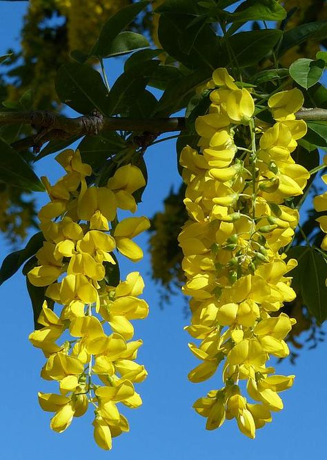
Range to the green stem seen at column 253, row 163 (inches)?

23.8 in.

Looking at this photo, what's the depth of the drooping flower chain seen at column 239, row 247 (inches)?

23.5 in.

I'm wondering how far the green leaf seen at column 249, row 46 is from point column 206, row 133. Report lengths in inches.

3.2 in.

Measure the green stem seen at column 253, row 163 to the drooping flower chain seen at column 239, row 247, straight line. Report lengths in inches.

1.8 in.

